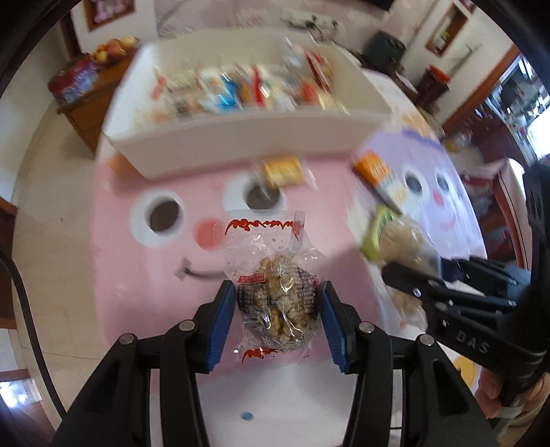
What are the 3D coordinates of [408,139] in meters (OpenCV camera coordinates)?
(0.260, -0.182, 0.319)

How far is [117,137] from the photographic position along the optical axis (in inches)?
5.16

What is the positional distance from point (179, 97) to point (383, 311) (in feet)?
1.19

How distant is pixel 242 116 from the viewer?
160 mm

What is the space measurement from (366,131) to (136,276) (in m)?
0.31

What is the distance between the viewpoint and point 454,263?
133mm

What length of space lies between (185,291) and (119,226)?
111 mm

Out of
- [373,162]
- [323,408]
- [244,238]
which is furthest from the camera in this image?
[373,162]

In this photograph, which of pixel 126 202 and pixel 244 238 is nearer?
pixel 244 238

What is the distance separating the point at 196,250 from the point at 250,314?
119 mm

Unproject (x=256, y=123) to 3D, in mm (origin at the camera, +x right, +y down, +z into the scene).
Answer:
(-15, -100, 174)

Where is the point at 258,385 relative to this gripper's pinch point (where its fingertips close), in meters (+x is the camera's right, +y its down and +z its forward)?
(-0.015, 0.118, 0.041)

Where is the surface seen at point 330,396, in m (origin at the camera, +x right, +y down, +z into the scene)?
(0.063, 0.181, 0.176)

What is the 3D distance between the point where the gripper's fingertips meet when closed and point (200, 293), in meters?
0.10

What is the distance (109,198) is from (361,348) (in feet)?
0.93

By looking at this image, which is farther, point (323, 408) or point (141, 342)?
point (323, 408)

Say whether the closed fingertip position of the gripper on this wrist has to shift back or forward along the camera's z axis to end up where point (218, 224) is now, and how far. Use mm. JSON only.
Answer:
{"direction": "forward", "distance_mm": 85}

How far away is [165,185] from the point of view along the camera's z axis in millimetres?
218

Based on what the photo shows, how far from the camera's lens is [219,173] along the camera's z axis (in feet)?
0.76

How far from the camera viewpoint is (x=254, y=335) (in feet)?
0.37

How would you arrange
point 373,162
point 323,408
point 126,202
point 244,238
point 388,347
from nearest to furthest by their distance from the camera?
point 388,347, point 244,238, point 323,408, point 126,202, point 373,162

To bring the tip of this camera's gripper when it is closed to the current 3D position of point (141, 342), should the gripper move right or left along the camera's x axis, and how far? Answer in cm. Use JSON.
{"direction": "left", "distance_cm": 5.4}

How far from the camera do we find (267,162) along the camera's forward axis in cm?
22.6

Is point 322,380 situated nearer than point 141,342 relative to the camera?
No

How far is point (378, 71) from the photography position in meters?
1.01

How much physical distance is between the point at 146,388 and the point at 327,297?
3.59 inches

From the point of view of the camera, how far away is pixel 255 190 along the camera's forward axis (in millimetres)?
233
